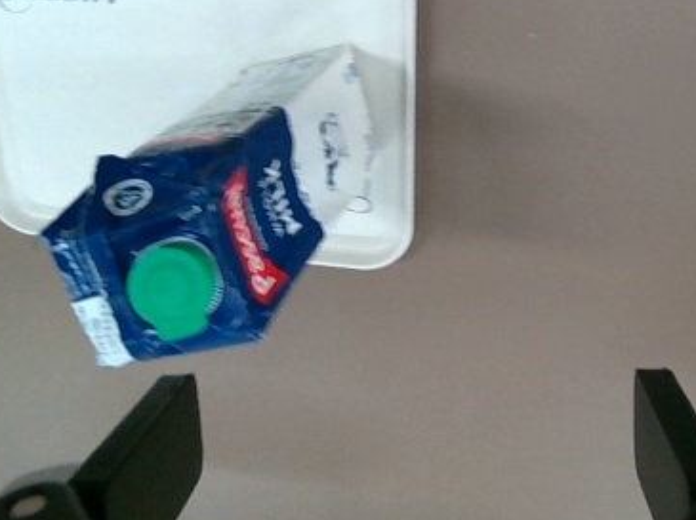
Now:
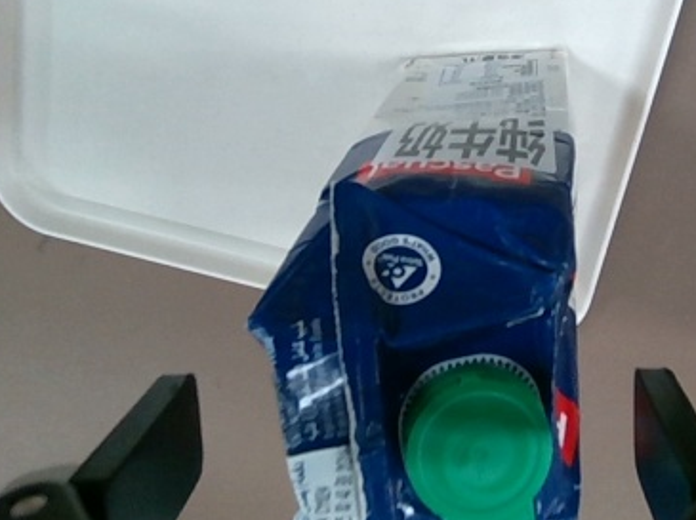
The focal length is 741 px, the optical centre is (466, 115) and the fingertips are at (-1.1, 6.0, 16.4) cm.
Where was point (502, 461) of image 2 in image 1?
[182, 292]
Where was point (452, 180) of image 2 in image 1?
[172, 145]
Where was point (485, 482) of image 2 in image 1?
[174, 304]
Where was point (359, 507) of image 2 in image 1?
[114, 326]
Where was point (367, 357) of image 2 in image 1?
[100, 244]
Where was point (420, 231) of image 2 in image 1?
[143, 176]
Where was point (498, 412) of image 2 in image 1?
[175, 265]
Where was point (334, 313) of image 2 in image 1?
[82, 224]
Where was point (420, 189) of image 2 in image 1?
[151, 153]
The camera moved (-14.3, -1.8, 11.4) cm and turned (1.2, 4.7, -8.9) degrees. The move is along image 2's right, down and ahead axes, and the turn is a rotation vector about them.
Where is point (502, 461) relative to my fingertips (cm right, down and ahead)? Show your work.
In image 1: (182, 292)
Lens distortion: small
Without the rotation = (182, 292) rotated by (-1.2, -4.7, 8.9) degrees = (82, 262)
Shift in x = 82 − 502 = -420 px
Pixels from centre = 82 − 466 = -384 px
Depth = (focal length × move right − pixels from centre × move ahead) ÷ shift = (741 × (-14.3) − (-384) × 11.4) ÷ (-420) = (-10596.3 − (-4377.6)) ÷ (-420) = -6218.7 ÷ (-420) = 14.8 cm
Right of the camera = (x − centre x) × depth ÷ focal length = (502 − 466) × 14.8 ÷ 741 = 0.7 cm
Down from the camera = (y − centre y) × depth ÷ focal length = (461 − 115) × 14.8 ÷ 741 = 6.9 cm
Offset = (right, down, depth) − fingertips = (0.7, 6.9, 14.8) − (-1.1, 6.0, 16.4) = (1.8, 0.9, -1.6) cm
Between the fingers? yes
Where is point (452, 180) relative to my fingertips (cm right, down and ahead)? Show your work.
In image 1: (172, 145)
Lens distortion: small
Without the rotation = (172, 145) rotated by (-1.2, -4.7, 8.9) degrees = (97, 109)
Shift in x = 97 − 452 = -355 px
Pixels from centre = 97 − 466 = -369 px
Depth = (focal length × move right − pixels from centre × move ahead) ÷ shift = (741 × (-14.3) − (-369) × 11.4) ÷ (-355) = (-10596.3 − (-4206.6)) ÷ (-355) = -6389.7 ÷ (-355) = 18.0 cm
Right of the camera = (x − centre x) × depth ÷ focal length = (452 − 466) × 18.0 ÷ 741 = -0.3 cm
Down from the camera = (y − centre y) × depth ÷ focal length = (180 − 115) × 18.0 ÷ 741 = 1.6 cm
Offset = (right, down, depth) − fingertips = (-0.3, 1.6, 18.0) − (-1.1, 6.0, 16.4) = (0.8, -4.4, 1.6) cm
Between the fingers? no
